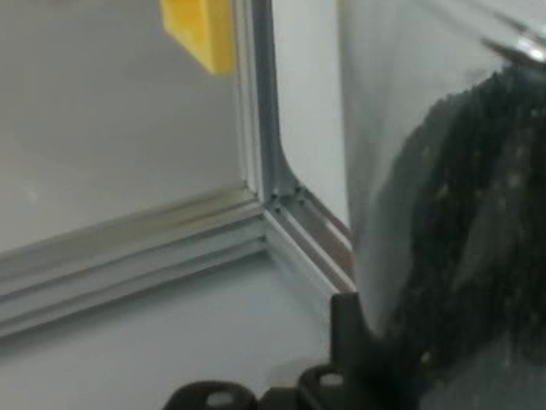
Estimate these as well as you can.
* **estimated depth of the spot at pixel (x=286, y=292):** 0.929 metres.
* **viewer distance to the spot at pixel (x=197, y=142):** 1.165 metres.
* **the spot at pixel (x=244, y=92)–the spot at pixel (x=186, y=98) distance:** 0.332 metres.
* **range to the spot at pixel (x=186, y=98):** 1.237 metres.
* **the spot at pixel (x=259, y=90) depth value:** 0.893 metres.
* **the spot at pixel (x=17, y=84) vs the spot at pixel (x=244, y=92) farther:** The spot at pixel (x=17, y=84).
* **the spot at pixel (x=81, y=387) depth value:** 0.821 metres.
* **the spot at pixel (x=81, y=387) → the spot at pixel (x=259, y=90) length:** 0.310 metres.
